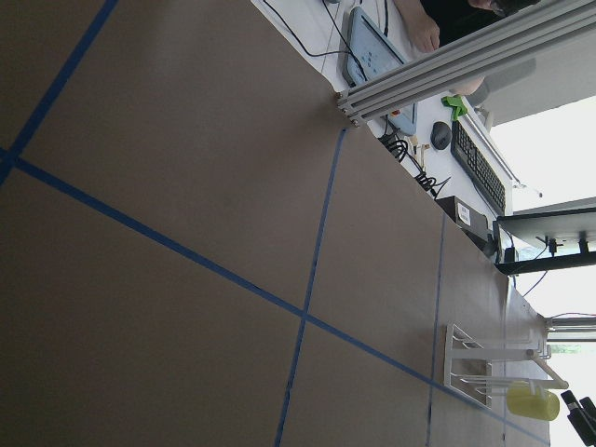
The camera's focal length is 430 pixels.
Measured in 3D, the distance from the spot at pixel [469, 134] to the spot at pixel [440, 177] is 35.6 centimetres.
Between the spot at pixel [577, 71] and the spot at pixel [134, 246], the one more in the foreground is the spot at pixel [134, 246].
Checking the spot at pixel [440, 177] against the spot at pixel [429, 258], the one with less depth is the spot at pixel [429, 258].
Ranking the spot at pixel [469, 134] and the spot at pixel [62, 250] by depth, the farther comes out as the spot at pixel [469, 134].
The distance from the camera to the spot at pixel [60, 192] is 40.2 centimetres.
